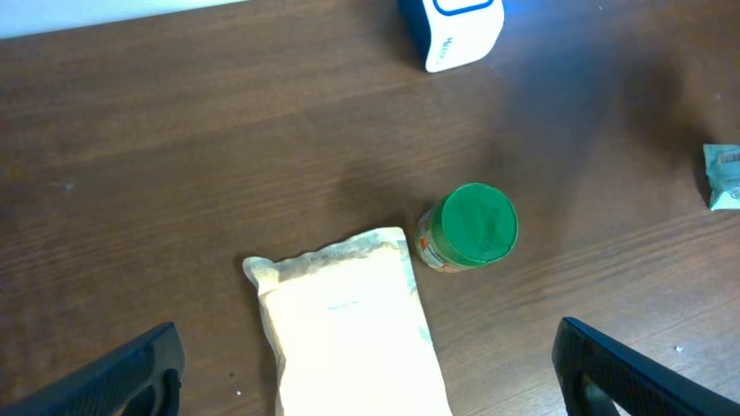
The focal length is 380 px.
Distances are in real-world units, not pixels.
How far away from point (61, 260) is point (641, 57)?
2.269ft

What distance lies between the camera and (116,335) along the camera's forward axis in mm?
313

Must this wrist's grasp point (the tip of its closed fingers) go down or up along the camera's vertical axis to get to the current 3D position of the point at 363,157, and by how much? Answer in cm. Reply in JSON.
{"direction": "up", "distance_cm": 8.7}

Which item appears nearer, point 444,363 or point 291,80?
point 444,363

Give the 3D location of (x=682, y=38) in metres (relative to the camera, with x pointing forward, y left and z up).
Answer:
(0.511, -0.429, 0.234)

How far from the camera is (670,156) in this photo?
453 mm

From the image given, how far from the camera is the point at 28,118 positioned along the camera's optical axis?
35.0 cm

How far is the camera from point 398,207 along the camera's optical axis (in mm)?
382

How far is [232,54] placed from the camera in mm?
400

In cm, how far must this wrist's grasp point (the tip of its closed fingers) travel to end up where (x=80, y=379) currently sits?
5.8

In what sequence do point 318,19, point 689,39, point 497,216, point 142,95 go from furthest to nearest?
1. point 689,39
2. point 318,19
3. point 142,95
4. point 497,216

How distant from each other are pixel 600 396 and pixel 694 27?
66.3cm

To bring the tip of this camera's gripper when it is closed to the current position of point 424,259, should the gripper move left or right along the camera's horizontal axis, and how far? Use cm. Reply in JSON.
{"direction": "right", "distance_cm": 5.2}

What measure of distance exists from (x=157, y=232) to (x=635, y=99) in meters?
0.566

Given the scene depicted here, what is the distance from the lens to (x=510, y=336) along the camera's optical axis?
1.195 ft

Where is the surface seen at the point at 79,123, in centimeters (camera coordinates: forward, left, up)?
(35.6, 27.9, 8.2)

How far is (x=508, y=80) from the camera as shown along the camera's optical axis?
44.6 cm

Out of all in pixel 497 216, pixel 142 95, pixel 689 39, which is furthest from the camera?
pixel 689 39

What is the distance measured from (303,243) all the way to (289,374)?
0.116m

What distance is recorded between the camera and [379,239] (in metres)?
0.356

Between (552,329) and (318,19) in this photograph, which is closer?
(552,329)

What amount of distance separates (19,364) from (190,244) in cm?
15.4

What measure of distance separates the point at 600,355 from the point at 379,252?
0.275m

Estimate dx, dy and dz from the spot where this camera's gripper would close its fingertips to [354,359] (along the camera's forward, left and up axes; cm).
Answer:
(22.4, 1.3, -9.5)

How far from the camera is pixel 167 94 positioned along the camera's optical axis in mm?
377

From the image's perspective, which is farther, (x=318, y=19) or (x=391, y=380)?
(x=318, y=19)

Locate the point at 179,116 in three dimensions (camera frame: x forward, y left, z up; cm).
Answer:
(37.3, 19.1, 9.2)
